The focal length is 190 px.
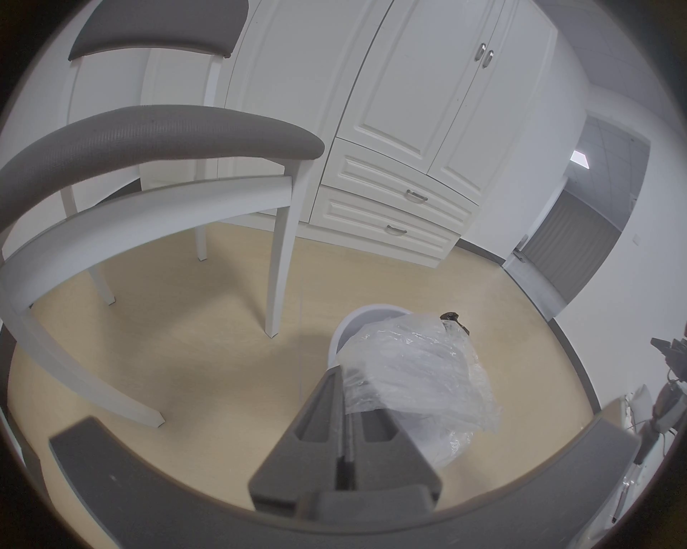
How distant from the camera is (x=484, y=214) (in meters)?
1.45

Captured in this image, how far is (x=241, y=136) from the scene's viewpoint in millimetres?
105

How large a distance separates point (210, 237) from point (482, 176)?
1.22m

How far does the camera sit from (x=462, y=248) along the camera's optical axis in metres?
1.68

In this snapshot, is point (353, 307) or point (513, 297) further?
point (513, 297)

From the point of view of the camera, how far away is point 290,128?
5.65 inches

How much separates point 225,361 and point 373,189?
743mm

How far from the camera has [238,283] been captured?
1.716 ft

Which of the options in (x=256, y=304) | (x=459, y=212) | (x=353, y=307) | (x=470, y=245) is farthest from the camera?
(x=470, y=245)

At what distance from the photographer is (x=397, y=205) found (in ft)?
2.47

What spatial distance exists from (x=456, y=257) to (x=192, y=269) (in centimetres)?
167.9

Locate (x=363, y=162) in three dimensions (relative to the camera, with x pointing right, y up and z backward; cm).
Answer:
(7.2, 41.4, -61.5)

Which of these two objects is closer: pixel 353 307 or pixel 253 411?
pixel 253 411

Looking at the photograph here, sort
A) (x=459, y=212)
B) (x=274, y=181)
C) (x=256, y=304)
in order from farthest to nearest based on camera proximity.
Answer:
(x=459, y=212), (x=256, y=304), (x=274, y=181)

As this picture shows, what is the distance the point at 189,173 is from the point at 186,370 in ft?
2.29

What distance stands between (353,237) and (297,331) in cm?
53.4

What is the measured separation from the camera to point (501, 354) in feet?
2.25

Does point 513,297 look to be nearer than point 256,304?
No

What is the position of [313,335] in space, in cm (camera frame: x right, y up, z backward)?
(-8.1, -16.5, -49.2)

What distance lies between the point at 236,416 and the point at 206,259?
0.49 meters

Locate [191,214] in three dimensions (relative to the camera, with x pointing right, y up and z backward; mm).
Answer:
(-129, 51, -127)

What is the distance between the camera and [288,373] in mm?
390

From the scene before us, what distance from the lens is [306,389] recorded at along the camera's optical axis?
37.6 centimetres
